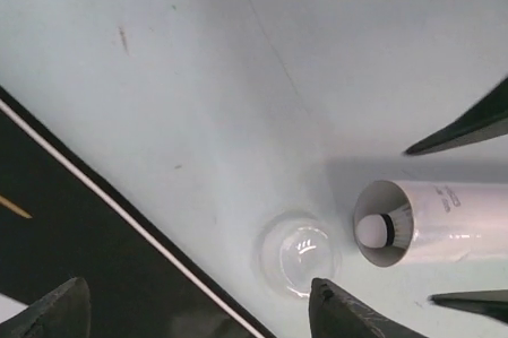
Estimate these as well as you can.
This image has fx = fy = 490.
**Question:** If the column index for the long glossy white tube were accidentally copied from the shuttlecock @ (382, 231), would it be too large or too small, with columns numbered left to right?
**Answer:** too small

**Question:** True or false: from the camera, it is false that the shuttlecock is left of the long glossy white tube?
**Answer:** false

